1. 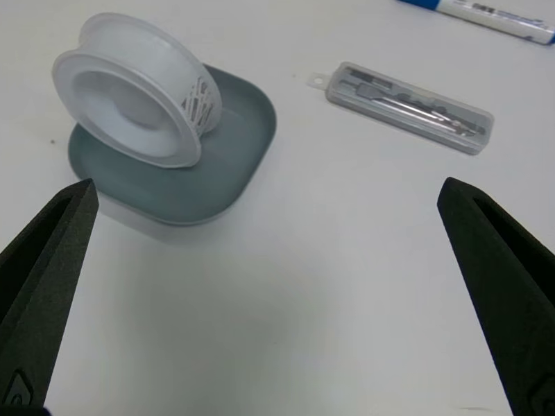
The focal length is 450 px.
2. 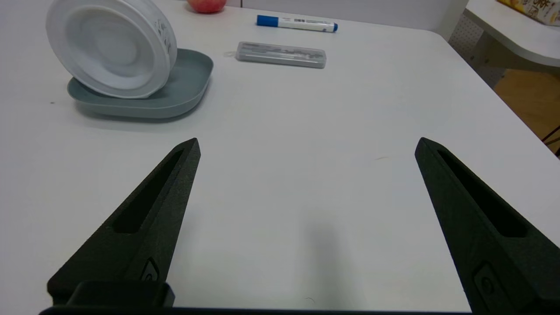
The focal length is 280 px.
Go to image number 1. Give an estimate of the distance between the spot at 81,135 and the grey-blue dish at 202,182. Approx. 9.6 cm
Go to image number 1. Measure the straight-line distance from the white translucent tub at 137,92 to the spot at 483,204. Approx. 21.2 cm
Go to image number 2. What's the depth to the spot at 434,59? Approx. 48.7 cm
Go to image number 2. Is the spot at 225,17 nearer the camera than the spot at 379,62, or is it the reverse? The spot at 379,62
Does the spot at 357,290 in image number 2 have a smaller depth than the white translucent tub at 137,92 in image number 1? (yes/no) Yes
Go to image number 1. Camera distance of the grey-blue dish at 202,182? Approx. 32.8 cm
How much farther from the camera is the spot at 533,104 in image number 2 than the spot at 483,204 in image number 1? 170.9 cm
